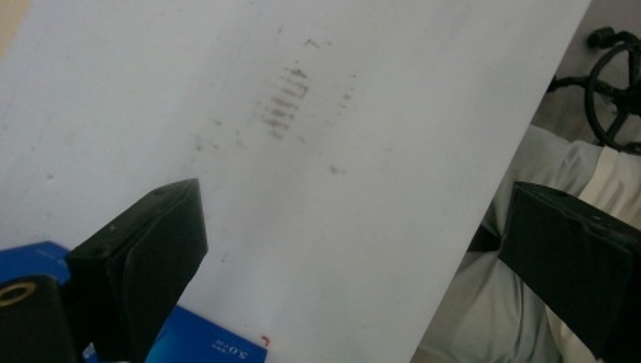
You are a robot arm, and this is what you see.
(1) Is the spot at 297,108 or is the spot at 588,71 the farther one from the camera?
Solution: spot at 588,71
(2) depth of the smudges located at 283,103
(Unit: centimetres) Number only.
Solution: 33.1
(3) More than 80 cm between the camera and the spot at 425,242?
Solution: Nope
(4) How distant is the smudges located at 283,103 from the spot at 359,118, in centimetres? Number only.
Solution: 7.8
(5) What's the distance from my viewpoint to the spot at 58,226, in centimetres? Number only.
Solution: 32.4
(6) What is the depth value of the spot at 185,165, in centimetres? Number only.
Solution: 32.8
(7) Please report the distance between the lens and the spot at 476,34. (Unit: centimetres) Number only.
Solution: 33.8
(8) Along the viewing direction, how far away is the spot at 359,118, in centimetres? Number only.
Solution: 33.5
